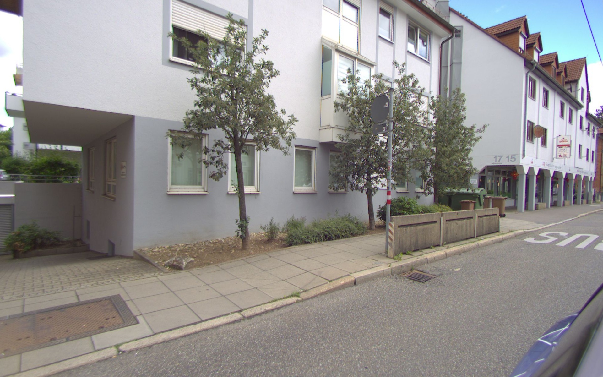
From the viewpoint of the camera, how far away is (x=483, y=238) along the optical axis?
8687 millimetres

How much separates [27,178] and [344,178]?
517 inches

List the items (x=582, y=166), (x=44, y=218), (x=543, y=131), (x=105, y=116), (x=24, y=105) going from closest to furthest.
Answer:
(x=24, y=105) → (x=105, y=116) → (x=44, y=218) → (x=543, y=131) → (x=582, y=166)

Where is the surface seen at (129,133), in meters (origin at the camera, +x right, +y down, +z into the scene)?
(-3.71, -1.09, 6.90)

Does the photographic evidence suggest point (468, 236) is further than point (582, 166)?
No

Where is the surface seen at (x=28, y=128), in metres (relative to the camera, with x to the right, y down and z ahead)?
(-7.61, -1.53, 8.81)

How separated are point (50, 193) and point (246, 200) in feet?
37.5

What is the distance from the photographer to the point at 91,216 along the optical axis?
11.6 meters

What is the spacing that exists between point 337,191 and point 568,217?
48.7 feet

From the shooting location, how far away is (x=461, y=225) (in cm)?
820

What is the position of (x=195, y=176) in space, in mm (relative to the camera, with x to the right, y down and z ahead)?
(-2528, -210, 7742)

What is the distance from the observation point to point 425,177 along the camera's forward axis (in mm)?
12685

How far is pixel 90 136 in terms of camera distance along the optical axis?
10435 millimetres

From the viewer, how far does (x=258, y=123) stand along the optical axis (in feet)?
18.8

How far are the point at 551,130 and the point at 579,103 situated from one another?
976cm

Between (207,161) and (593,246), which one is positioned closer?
(207,161)

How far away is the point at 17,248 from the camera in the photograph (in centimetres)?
1105

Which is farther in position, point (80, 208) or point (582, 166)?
point (582, 166)

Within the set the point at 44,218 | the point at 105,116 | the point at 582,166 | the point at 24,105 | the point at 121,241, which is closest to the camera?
the point at 24,105

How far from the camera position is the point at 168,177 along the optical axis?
701 centimetres

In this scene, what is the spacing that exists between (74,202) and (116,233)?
7834 millimetres

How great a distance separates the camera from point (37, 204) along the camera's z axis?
42.8ft

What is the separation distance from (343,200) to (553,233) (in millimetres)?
7435
